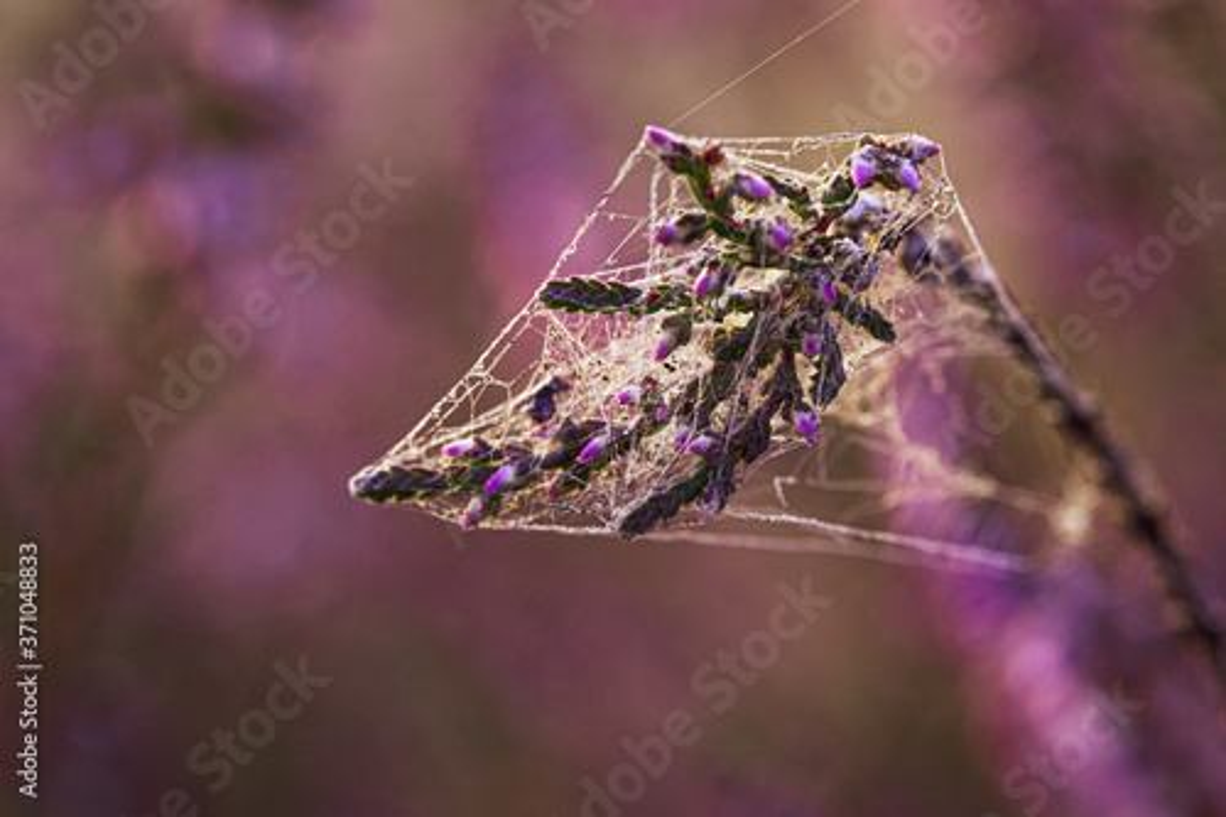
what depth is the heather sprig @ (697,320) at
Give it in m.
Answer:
Estimated at 0.067 m.
